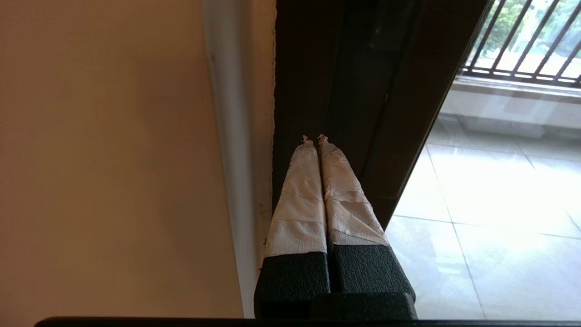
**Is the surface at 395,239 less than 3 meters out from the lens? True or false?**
True

